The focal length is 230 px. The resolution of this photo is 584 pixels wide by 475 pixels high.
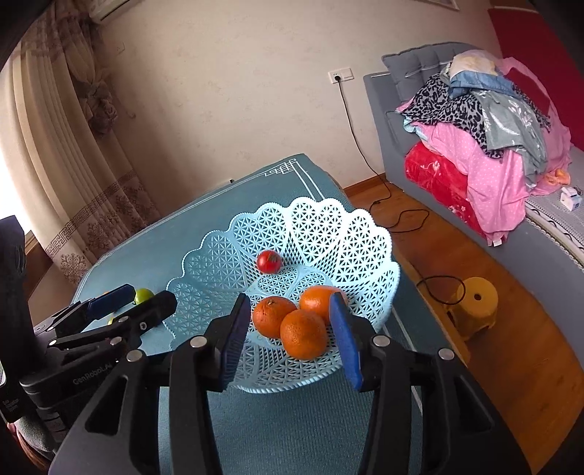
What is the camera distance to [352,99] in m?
1.312

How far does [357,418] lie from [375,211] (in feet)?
4.875

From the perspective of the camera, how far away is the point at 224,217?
1.406ft

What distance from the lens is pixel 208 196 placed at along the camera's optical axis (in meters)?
0.565

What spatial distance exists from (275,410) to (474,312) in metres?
0.818

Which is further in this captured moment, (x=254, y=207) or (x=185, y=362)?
(x=254, y=207)

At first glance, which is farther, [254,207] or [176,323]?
[254,207]

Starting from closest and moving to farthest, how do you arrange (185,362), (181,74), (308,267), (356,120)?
(185,362) < (308,267) < (181,74) < (356,120)

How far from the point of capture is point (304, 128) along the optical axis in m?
1.373

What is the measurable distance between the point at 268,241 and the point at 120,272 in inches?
16.32

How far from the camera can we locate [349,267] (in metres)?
0.218

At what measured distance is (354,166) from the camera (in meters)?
1.592

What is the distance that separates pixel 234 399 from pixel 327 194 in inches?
12.18

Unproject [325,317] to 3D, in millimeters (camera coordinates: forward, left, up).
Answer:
(167, -28, -60)

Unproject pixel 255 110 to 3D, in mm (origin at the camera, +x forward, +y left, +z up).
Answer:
(1250, 219, 831)

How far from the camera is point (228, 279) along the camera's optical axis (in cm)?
25.1

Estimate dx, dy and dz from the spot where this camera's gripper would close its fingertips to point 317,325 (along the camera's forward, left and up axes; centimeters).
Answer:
(2.0, -1.8, -2.2)

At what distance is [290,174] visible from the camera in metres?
0.475

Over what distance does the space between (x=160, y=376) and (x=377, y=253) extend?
182 millimetres

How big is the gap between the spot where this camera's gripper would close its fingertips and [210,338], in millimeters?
60

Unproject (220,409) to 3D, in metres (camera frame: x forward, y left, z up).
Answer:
(0.154, 0.063, -0.152)

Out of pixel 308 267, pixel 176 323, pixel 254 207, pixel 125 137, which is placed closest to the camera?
pixel 176 323

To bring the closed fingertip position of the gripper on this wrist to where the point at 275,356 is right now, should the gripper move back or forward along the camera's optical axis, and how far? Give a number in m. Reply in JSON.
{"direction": "forward", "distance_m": 0.040}

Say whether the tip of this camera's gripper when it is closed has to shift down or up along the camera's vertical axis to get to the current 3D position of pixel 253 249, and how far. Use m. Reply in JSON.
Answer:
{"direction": "up", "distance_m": 0.027}

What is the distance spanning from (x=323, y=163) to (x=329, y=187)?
1.277 m

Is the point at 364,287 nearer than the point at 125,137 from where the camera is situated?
Yes

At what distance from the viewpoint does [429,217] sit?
1225 millimetres
